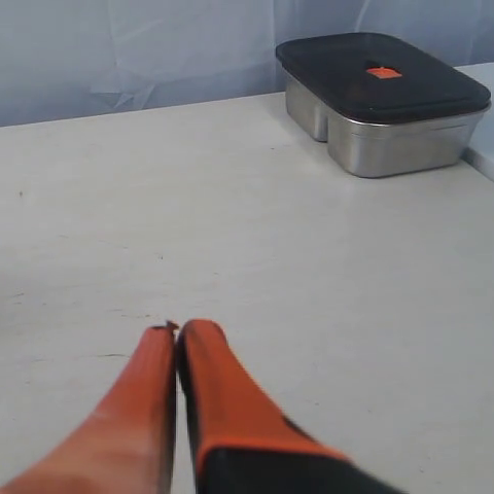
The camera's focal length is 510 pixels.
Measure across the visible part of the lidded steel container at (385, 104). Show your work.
Actual size ≈ 20.6 cm
Opposite edges: (288, 114), (488, 89)
Size in the image = √((488 − 288)² + (114 − 89)²) = 202 px
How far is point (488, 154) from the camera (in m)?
0.492
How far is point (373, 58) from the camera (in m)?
0.562
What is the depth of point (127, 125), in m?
0.634
